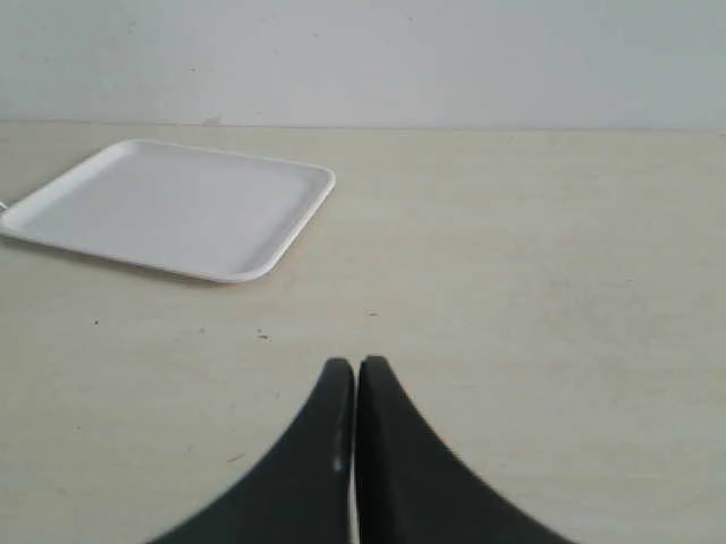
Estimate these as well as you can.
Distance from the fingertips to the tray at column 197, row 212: 17 in.
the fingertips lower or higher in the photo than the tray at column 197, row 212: Lower.
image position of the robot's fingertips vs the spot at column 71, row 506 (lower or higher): Higher.
